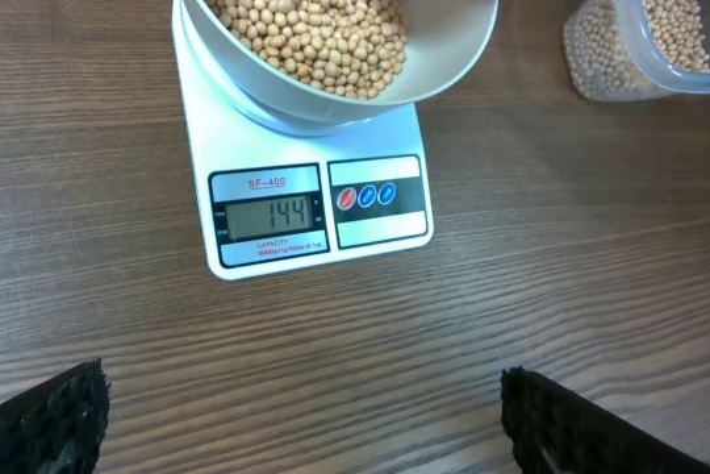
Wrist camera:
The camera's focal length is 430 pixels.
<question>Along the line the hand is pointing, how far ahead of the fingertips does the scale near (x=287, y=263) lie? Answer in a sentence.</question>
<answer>The scale near (x=287, y=263) lies ahead of the gripper tips, along the gripper axis, by 6.0 in.</answer>
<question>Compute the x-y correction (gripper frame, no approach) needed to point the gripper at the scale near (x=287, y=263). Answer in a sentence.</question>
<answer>Move the gripper 0.7 in to the left and 2.1 in down.</answer>
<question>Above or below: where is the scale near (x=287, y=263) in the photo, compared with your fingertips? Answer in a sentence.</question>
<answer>The scale near (x=287, y=263) appears above the fingertips in the photo.</answer>
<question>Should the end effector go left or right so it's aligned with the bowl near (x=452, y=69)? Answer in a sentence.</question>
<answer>To bring the tool in line with the bowl near (x=452, y=69), nudge it right.</answer>
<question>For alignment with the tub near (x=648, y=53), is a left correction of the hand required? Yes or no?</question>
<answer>no</answer>
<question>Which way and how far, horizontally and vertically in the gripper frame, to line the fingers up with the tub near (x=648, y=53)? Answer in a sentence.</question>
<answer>Move the gripper 9.4 in to the right and 2.3 in up.</answer>
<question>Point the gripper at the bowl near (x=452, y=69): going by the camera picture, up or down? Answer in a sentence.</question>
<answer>For pointing at the bowl near (x=452, y=69), the required shift in the wrist image is up.</answer>
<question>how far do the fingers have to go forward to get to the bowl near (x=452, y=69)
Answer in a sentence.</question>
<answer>Moving straight along its axis, the tool tip reaches the level of the bowl near (x=452, y=69) after 6.2 in.</answer>
